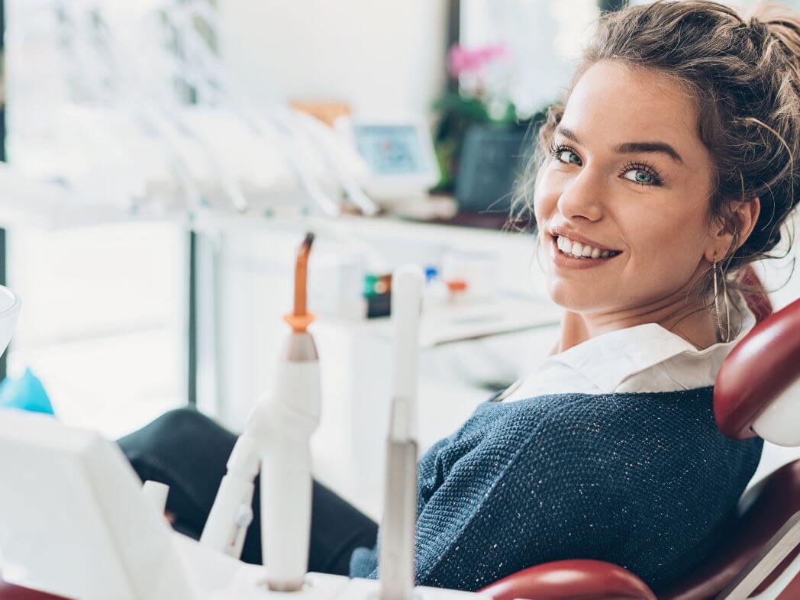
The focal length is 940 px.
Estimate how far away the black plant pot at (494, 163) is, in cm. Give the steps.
Endpoints: (494, 124), (494, 213)
Actual size ≈ 26.0 cm
Size in the image = 213 − 124 = 89 px
Distance = focal length × actual size ÷ size in the image = 940 × 26.0 ÷ 89 = 274.6 cm
